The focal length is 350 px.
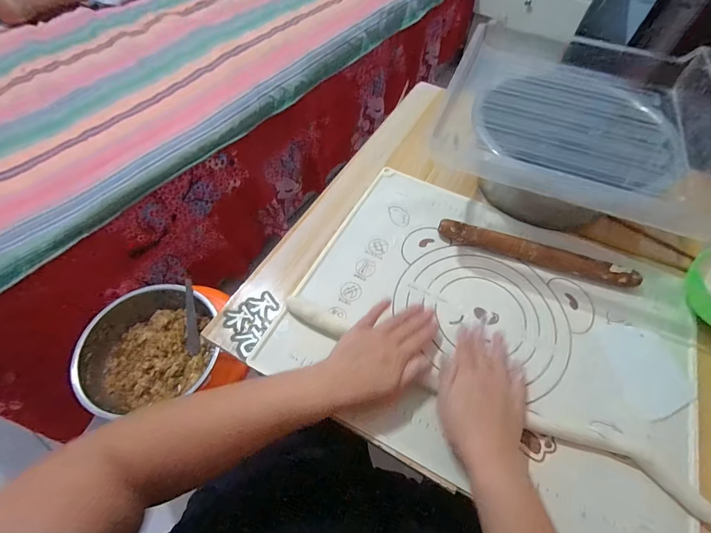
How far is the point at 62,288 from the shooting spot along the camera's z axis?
640mm

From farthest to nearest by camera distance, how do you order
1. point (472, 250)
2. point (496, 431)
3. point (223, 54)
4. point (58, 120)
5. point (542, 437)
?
1. point (223, 54)
2. point (58, 120)
3. point (472, 250)
4. point (542, 437)
5. point (496, 431)

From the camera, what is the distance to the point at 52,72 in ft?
2.518

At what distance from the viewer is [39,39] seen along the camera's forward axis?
0.871m

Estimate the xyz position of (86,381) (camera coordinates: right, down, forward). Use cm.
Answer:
(-45.1, 19.3, 58.0)

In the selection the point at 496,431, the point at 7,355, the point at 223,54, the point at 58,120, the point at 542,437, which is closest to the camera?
the point at 496,431

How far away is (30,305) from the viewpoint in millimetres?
607

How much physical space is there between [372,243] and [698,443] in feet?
1.485

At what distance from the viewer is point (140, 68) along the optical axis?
811 millimetres

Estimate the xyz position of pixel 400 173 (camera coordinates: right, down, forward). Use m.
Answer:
(0.079, -0.163, 0.608)

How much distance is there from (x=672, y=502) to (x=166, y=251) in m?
0.922

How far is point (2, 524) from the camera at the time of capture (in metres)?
0.220

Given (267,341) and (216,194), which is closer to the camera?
(267,341)

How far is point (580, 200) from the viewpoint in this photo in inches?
19.10

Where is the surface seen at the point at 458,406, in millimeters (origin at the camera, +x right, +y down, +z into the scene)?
(107, 146, 359)

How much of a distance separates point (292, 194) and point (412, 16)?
2.404 feet

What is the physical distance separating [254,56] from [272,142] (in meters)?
0.217

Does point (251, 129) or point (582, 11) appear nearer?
point (251, 129)

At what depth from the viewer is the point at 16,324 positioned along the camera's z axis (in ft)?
1.968

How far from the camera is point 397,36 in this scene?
1.153 meters

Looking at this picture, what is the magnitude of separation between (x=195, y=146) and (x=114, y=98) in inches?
8.87

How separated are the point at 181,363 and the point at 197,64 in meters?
0.703

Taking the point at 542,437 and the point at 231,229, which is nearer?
the point at 542,437
